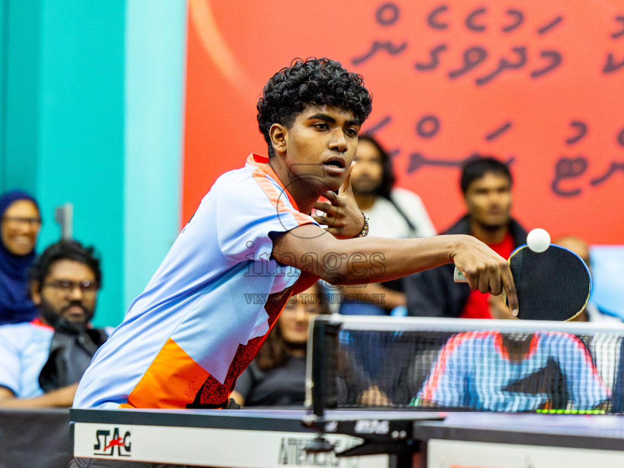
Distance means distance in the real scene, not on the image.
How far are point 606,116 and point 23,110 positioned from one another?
469 centimetres

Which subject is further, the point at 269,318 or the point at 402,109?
the point at 402,109

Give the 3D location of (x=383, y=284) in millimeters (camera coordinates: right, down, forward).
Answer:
(452, 315, 10124)

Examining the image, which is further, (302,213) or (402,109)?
(402,109)

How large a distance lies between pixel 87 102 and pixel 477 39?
3.14m

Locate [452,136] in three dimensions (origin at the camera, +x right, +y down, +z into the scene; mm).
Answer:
(1103, -767, 12646)

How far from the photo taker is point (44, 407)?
7.85m

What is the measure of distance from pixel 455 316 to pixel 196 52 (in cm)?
417

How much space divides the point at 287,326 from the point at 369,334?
489 centimetres

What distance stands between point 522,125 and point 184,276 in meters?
8.37

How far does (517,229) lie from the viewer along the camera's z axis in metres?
10.3

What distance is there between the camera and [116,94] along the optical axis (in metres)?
12.7

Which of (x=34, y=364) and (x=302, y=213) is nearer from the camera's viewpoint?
(x=302, y=213)

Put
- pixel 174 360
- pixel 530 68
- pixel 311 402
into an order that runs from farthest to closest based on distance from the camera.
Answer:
1. pixel 530 68
2. pixel 174 360
3. pixel 311 402

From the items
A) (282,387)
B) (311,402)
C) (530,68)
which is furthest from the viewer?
(530,68)

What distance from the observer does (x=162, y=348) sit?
441cm

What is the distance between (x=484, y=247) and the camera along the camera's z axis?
3.98 meters

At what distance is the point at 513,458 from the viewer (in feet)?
10.8

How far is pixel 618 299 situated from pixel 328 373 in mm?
7676

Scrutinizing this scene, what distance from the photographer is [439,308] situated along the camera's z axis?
31.7ft

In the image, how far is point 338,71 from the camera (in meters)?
5.01

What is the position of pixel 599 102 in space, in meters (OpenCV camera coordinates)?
(2.24, -1.03, 12.55)

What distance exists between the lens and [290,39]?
12.9 m
